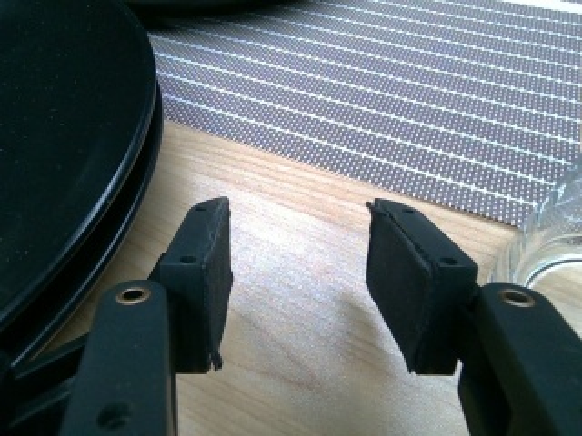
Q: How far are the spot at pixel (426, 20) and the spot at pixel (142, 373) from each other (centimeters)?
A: 21.7
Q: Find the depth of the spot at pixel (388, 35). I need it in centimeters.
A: 19.9
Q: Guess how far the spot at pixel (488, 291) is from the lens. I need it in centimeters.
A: 7.0
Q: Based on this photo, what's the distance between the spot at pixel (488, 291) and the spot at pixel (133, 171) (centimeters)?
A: 9.1
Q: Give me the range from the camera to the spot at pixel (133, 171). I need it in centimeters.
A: 10.9
